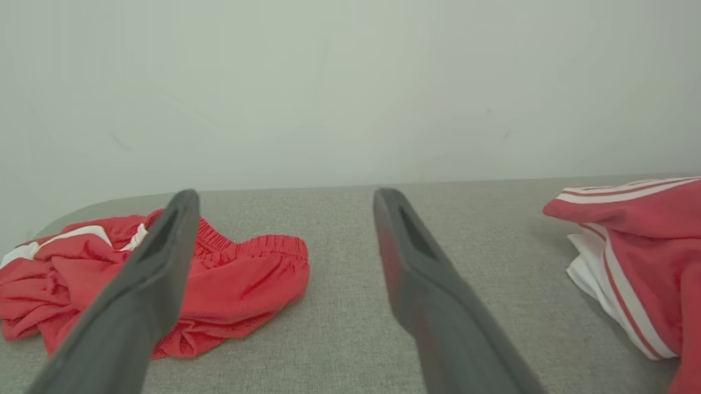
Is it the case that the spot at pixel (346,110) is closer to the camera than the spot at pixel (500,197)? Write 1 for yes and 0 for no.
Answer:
0
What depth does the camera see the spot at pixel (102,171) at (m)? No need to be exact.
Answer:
That's 0.64 meters.
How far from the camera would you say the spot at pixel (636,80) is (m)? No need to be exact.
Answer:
0.68 meters from the camera.
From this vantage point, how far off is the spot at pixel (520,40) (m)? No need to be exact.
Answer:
Looks like 0.63 meters.
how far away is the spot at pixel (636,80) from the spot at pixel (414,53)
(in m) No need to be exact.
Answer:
It comes to 0.32 meters.
